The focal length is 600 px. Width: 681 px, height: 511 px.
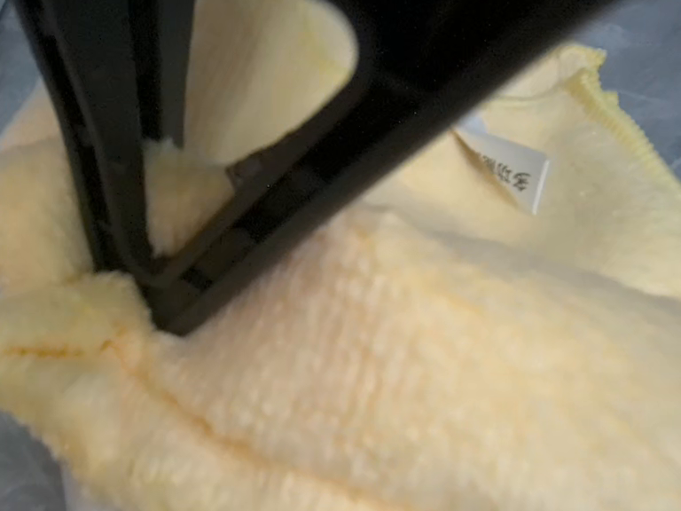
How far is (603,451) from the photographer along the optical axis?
9.5cm

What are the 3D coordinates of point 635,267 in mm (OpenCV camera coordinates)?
(57, 3, 145)

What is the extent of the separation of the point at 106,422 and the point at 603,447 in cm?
7.0

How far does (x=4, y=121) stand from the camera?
0.469 ft

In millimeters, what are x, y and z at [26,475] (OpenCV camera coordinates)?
(-59, 39, 100)

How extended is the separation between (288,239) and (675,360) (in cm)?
6.8

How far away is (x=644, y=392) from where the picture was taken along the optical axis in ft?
0.339

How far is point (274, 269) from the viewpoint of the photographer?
3.57 inches

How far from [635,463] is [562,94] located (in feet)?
0.353

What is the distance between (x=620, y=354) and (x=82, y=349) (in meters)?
0.082

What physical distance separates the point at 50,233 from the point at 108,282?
0.013 metres

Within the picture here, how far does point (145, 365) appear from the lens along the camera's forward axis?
8.7 cm

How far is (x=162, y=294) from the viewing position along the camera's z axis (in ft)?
0.290

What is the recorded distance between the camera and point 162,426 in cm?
8.3

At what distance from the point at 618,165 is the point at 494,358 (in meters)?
0.086

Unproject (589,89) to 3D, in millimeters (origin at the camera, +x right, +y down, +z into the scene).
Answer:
(59, -39, 181)

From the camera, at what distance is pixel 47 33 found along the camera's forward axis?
2.44 inches

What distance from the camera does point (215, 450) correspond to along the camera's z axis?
83 millimetres
